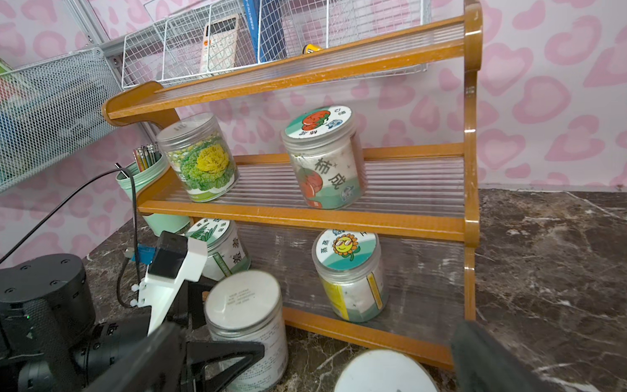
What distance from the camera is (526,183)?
509 millimetres

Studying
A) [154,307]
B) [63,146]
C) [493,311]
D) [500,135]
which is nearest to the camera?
[154,307]

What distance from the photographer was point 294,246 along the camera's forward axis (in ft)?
1.723

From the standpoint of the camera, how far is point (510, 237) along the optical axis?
419 mm

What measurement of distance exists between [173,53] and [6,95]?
320 millimetres

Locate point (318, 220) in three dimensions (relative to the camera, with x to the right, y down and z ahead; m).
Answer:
(0.005, 0.024, 0.311)

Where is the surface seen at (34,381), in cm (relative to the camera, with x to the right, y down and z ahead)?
(-22.4, 13.8, 23.4)

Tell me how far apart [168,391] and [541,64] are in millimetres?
550

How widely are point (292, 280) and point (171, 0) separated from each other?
2.011 ft

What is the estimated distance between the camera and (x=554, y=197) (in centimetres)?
45.0

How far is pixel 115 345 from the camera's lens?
0.255 meters

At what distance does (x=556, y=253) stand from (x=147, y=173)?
731mm

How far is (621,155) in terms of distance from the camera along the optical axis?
430 mm

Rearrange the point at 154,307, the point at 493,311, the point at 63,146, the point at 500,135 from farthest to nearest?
the point at 63,146, the point at 500,135, the point at 493,311, the point at 154,307

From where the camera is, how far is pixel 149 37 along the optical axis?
0.627 m

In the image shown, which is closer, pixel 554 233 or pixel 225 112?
pixel 554 233

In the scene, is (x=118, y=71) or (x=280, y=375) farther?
(x=118, y=71)

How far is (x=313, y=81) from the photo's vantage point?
0.841ft

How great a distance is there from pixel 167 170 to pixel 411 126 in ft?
1.517

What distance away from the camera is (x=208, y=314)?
0.333 meters

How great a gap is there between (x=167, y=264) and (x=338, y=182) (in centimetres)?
18.5

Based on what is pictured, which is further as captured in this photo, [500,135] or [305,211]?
[500,135]

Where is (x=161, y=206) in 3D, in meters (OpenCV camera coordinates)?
(-0.237, 0.014, 0.441)
